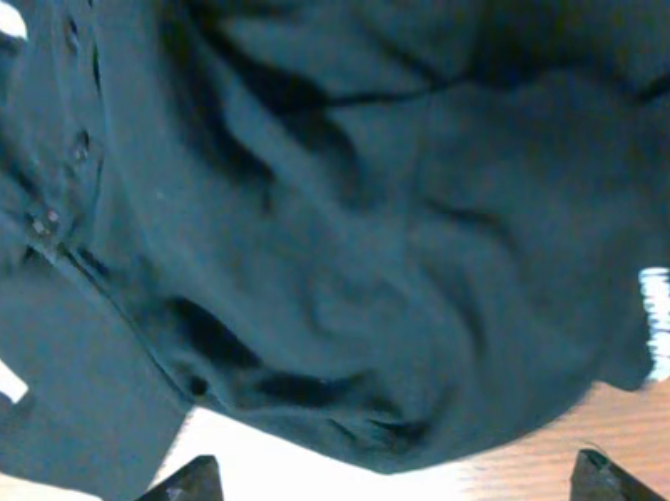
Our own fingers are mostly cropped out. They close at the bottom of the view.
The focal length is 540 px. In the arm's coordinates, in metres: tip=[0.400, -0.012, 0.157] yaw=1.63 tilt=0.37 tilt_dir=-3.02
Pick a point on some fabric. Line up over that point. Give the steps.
Fabric: pixel (363, 217)
Where the gripper would land: (402, 354)
Gap right in the picture ≈ -0.015 m
Gap up in the picture ≈ 0.059 m
Picture right, in the arm's axes = (cos(yaw), sin(yaw)) = (cos(1.63), sin(1.63)) = (-0.059, 0.998)
Picture up, in the arm's axes = (-sin(yaw), cos(yaw)) = (-0.998, -0.059)
Move = gap right * picture right + gap up * picture up = -0.015 * (-0.059, 0.998) + 0.059 * (-0.998, -0.059) = (-0.058, -0.018) m
Target = tip + move = (0.400, -0.012) + (-0.058, -0.018) = (0.342, -0.030) m
Length of the move = sqrt((-0.058)^2 + (-0.018)^2) = 0.061 m
Lined up before moving (within 0.02 m)? 0.061 >= 0.02, so no
